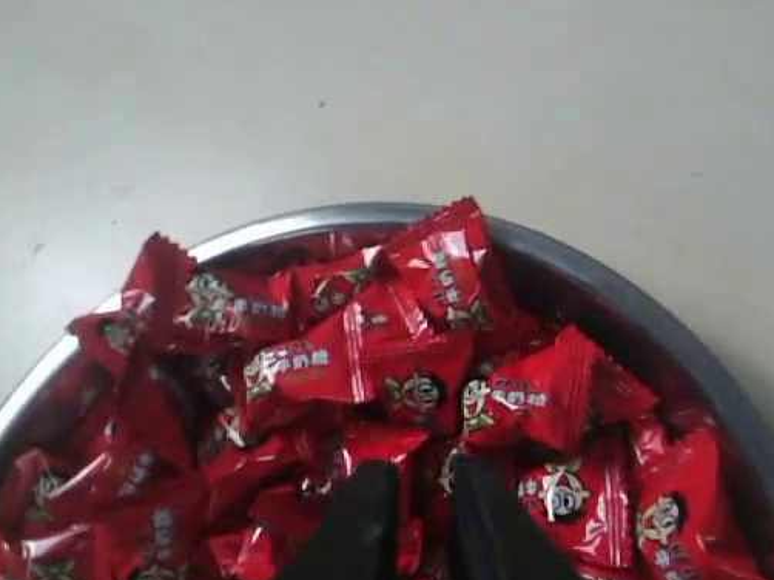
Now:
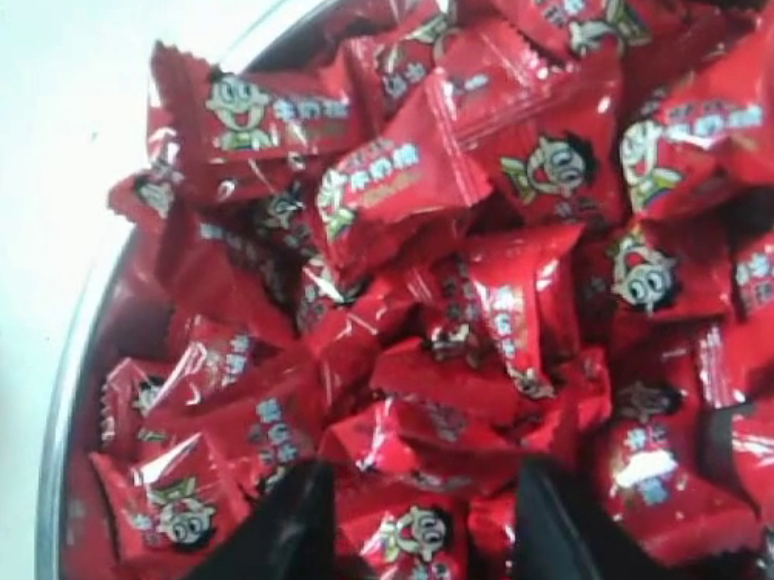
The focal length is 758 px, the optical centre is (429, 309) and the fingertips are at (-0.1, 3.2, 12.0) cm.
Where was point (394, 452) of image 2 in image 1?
[253, 567]
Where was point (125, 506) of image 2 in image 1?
[2, 572]
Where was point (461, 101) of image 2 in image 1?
[367, 330]
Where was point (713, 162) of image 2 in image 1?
[514, 419]
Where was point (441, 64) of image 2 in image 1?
[357, 299]
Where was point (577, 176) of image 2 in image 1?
[432, 401]
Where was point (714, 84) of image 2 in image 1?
[524, 371]
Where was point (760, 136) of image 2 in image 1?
[543, 413]
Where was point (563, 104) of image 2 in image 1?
[434, 356]
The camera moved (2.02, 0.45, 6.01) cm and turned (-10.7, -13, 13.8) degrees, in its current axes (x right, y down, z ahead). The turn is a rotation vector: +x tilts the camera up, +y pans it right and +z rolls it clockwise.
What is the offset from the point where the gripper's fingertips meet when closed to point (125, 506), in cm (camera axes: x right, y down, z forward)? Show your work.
Match in image 1: (2, 572)
Lens distortion: small
Without the rotation = (2, 572) rotated by (10.7, 13, -13.8) degrees = (267, 469)
Shift in x = 267 - 125 = 142 px
Pixels from centre = 267 - 429 = -162 px
Depth = (focal length * move right - pixels from centre * move ahead) / shift = (758 * 2.02 - (-162) * 6.01) / 142 = (1531.16 - (-973.62)) / 142 = 2504.78 / 142 = 17.6 cm
Right of the camera = (x - centre x) * depth / focal length = (125 - 429) * 17.6 / 758 = -7.1 cm
Down from the camera = (y - centre y) * depth / focal length = (506 - 309) * 17.6 / 758 = 4.6 cm
From the fingertips = (right, down, depth) - fingertips = (-7.1, 4.6, 17.6) - (-0.1, 3.2, 12.0) = (-7.0, 1.4, 5.6) cm
Would closing now pinch that exact spot? no
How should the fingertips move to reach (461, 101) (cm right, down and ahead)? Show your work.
Match in image 1: (367, 330)
Lens distortion: small
Without the rotation = (367, 330) rotated by (10.7, 13, -13.8) degrees = (529, 181)
Shift in y = 181 - 101 = 80 px
Pixels from centre = 181 - 309 = -128 px
Depth = (focal length * move down - pixels from centre * move ahead) / shift = (758 * 0.45 - (-128) * 6.01) / 80 = (341.1 - (-769.28)) / 80 = 1110.38 / 80 = 13.9 cm
Right of the camera = (x - centre x) * depth / focal length = (461 - 429) * 13.9 / 758 = 0.6 cm
Down from the camera = (y - centre y) * depth / focal length = (101 - 309) * 13.9 / 758 = -3.8 cm
From the fingertips = (right, down, depth) - fingertips = (0.6, -3.8, 13.9) - (-0.1, 3.2, 12.0) = (0.7, -7.0, 1.9) cm
Would closing now pinch that exact spot? no
